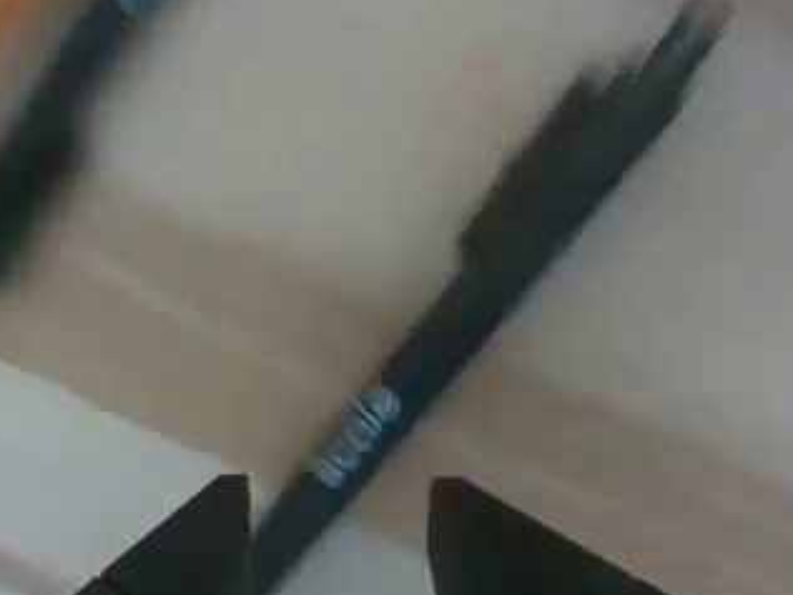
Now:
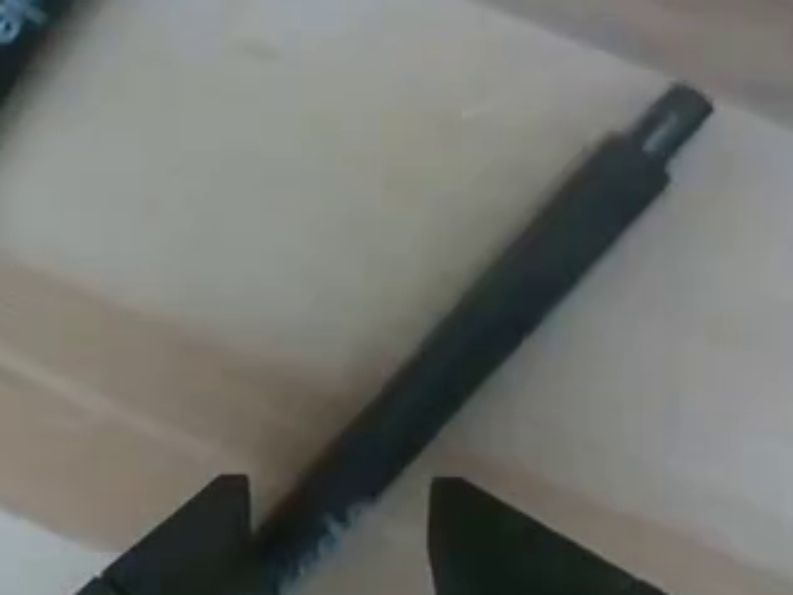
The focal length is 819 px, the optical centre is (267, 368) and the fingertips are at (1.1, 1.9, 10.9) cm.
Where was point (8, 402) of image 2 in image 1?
[119, 318]
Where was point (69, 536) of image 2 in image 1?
[170, 437]
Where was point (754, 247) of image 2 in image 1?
[765, 168]
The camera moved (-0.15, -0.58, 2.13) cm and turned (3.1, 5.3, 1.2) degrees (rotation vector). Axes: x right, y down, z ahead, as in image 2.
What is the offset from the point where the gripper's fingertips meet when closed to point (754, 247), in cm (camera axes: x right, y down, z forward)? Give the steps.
Match in image 1: (765, 168)
Lens distortion: small
Corrected for the turn = (765, 168) rotated by (-3.1, -5.3, -1.2) degrees = (658, 214)
Shift in x = 658 - 754 = -96 px
Pixels from centre = 658 - 267 = 391 px
Depth = (focal length * move right - pixels from centre * move ahead) / shift = (819 * (-0.15) - 391 * 2.13) / (-96) = (-122.85 - 832.83) / (-96) = -955.68 / (-96) = 10.0 cm
Right of the camera = (x - centre x) * depth / focal length = (754 - 267) * 10.0 / 819 = 5.9 cm
Down from the camera = (y - centre y) * depth / focal length = (247 - 368) * 10.0 / 819 = -1.5 cm
Offset = (right, down, depth) - fingertips = (5.9, -1.5, 10.0) - (1.1, 1.9, 10.9) = (4.8, -3.4, -0.9) cm
Is that point where the fingertips would close? no
